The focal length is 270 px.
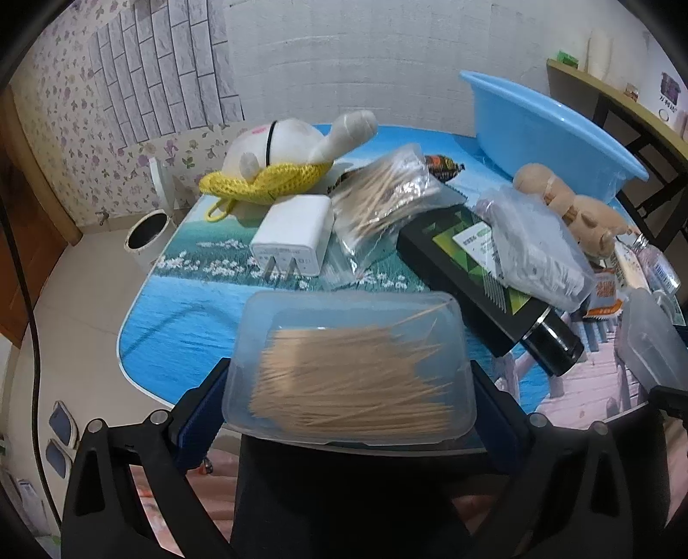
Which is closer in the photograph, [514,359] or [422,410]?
[422,410]

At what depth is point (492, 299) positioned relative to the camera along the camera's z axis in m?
0.113

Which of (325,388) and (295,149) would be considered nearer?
(325,388)

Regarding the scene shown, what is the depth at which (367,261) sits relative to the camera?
151mm

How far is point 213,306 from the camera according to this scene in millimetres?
144

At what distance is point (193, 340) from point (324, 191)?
13.6cm

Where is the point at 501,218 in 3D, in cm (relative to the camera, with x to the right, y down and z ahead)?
(9.3, -4.1, 13.5)

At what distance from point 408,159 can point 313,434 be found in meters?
0.151

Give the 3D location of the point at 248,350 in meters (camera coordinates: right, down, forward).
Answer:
(-0.037, 0.024, 0.094)

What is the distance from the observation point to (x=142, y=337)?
0.433 ft

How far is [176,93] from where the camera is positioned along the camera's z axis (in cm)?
55.0

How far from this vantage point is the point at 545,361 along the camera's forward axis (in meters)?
0.106

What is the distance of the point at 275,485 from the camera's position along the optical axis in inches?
3.56

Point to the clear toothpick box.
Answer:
(351,366)

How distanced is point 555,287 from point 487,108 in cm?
20.3

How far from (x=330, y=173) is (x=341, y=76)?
1.835 ft

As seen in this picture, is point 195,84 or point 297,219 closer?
point 297,219

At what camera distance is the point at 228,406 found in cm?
8.1
